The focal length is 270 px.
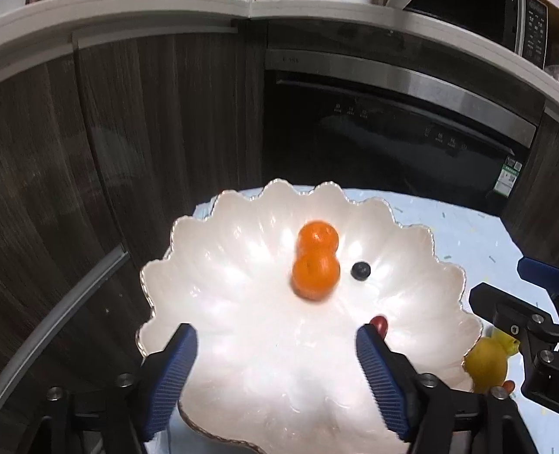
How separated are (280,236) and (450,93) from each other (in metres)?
0.421

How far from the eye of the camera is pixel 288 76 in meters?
0.509

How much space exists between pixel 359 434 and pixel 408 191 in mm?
515

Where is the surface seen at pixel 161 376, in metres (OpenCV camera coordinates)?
(-0.039, 0.047, 0.070)

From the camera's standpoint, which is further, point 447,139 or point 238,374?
point 447,139

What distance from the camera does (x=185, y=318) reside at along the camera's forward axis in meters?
0.197

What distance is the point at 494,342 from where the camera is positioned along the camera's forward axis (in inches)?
6.69

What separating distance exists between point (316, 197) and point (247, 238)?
0.307ft

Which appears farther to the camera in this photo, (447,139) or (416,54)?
(447,139)

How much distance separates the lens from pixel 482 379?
15.1 centimetres

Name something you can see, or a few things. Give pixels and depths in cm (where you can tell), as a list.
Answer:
- lemon [487,363]: 15.6 cm
- blueberry [360,271]: 27.4 cm
- red grape tomato [379,323]
- white scalloped plate [236,353]: 20.3 cm

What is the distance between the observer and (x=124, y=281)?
404mm

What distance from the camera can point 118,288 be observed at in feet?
1.282

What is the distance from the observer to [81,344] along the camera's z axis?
322mm

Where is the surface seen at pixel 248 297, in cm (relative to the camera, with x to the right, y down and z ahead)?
(-3.0, 6.9, 25.2)

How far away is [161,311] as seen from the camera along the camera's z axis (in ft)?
0.582

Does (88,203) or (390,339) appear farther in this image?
(88,203)

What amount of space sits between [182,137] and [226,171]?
178mm
